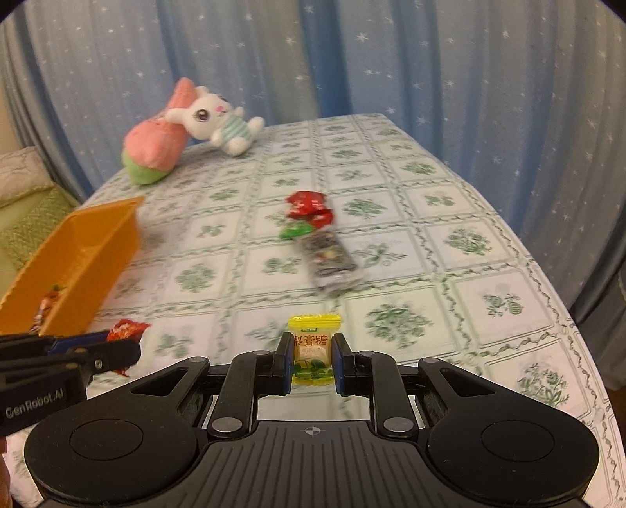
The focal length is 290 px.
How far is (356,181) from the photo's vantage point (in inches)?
15.93

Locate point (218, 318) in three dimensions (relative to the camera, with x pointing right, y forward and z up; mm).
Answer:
(-89, 264, -45)

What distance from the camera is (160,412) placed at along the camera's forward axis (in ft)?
0.185

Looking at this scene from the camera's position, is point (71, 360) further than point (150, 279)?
No

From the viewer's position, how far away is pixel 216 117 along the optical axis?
50.7 centimetres

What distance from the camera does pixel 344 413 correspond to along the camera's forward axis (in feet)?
0.607

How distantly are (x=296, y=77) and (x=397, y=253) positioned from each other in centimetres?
58.6

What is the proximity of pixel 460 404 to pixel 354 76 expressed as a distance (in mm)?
825

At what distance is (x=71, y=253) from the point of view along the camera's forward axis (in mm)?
385

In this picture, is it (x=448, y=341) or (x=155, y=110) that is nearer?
(x=448, y=341)

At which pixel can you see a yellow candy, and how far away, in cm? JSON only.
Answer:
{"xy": [313, 347], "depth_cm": 13.6}

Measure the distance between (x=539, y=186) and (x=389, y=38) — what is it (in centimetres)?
69.5

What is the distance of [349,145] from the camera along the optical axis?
20.34 inches

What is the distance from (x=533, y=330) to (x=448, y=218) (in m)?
0.173

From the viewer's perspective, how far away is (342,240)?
12.58 inches

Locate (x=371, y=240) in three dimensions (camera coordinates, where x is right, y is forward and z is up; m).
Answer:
(0.065, 0.312, 0.032)

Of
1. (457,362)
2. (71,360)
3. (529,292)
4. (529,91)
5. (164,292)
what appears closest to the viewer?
(71,360)

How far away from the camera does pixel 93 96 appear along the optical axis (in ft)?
2.522
